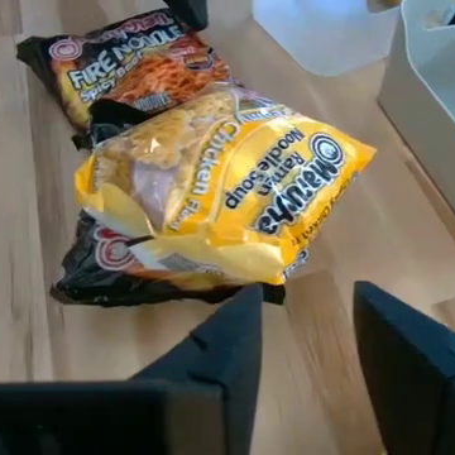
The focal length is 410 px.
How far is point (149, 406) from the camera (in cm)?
3.5
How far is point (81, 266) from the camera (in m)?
0.21
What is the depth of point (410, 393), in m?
0.07
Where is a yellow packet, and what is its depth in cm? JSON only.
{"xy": [221, 181], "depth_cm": 20.4}
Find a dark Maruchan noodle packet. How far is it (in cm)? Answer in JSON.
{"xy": [137, 65], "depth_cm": 30.0}
